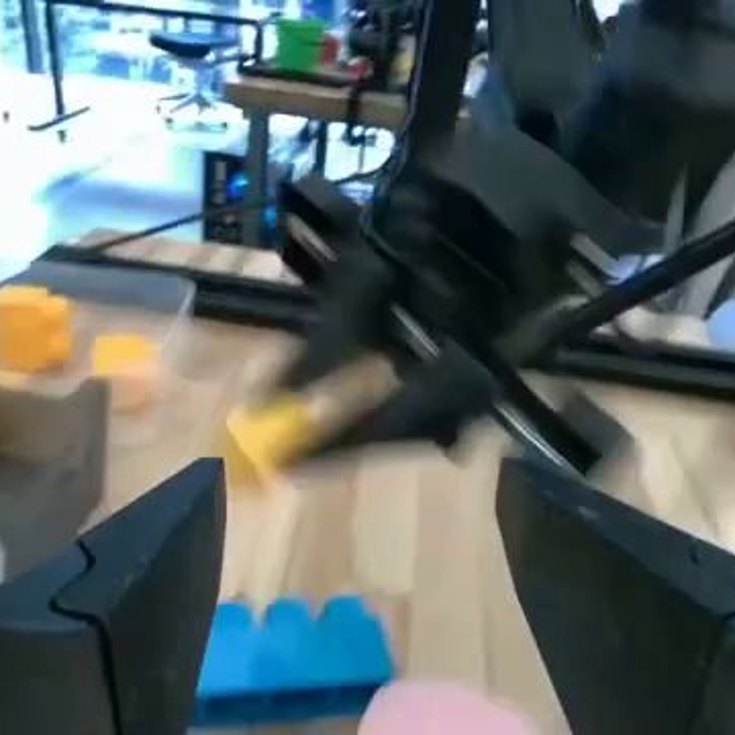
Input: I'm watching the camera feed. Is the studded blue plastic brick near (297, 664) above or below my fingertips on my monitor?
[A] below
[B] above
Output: A
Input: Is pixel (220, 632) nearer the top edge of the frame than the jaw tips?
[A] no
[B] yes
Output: A
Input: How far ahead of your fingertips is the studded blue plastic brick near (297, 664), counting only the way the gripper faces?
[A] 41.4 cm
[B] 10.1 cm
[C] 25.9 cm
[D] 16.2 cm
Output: D
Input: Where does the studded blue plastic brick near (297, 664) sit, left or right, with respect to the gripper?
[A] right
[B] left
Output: B
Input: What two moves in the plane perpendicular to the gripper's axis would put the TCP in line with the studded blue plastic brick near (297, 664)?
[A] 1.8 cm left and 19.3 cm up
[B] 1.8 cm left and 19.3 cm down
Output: B
